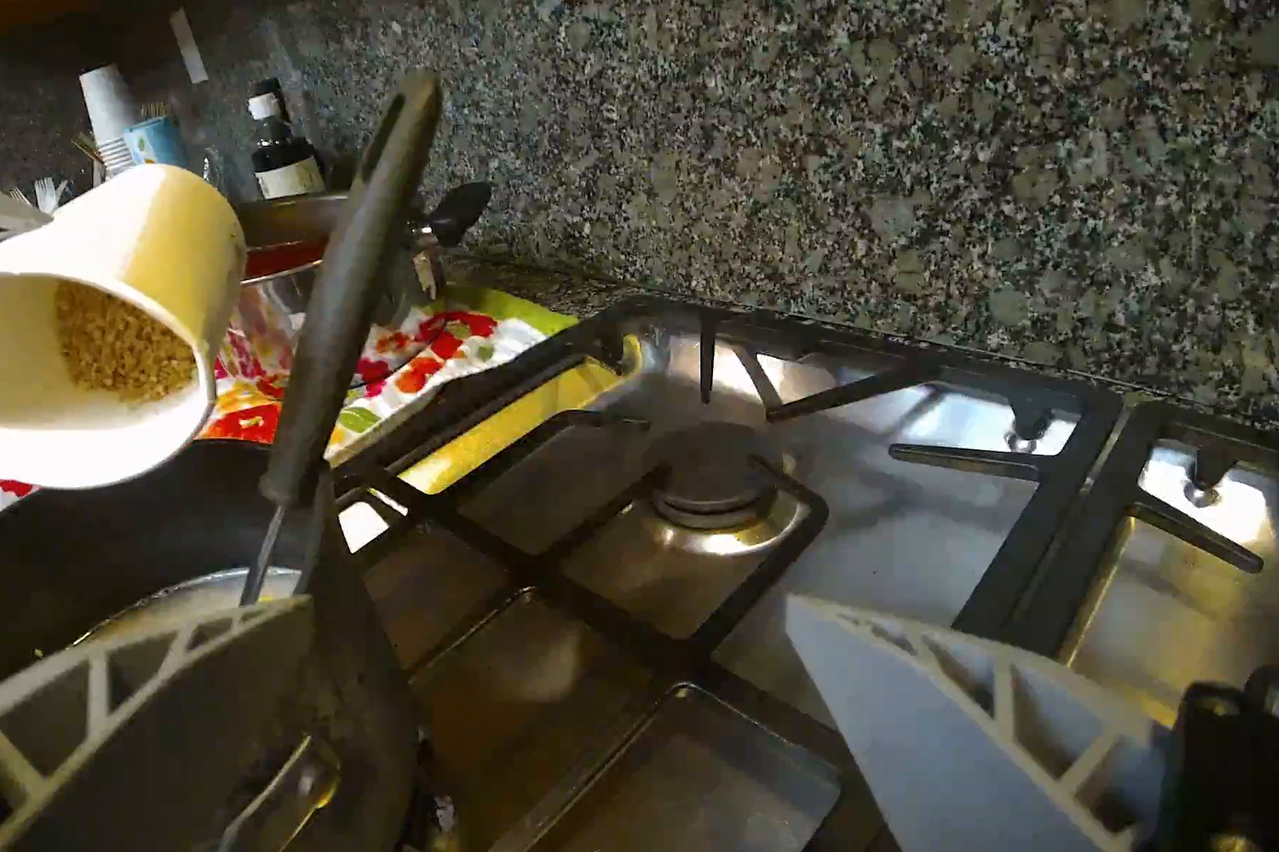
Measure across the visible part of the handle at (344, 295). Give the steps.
Real size ≈ 12.3 cm
Opposite edges: (274, 503), (421, 70)
Size in pixels = sqrt((421 - 274)^2 + (503 - 70)^2) = 457 px
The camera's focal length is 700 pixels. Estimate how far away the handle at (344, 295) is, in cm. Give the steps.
Distance from the camera = focal length * real size / size in pixels = 700 * 12.3 / 457 = 18.8 cm
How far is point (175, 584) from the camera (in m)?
0.254
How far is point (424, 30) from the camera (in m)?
0.615
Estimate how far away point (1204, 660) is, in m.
0.203
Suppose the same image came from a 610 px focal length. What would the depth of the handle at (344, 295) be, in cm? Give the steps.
Distance from the camera = focal length * real size / size in pixels = 610 * 12.3 / 457 = 16.4 cm
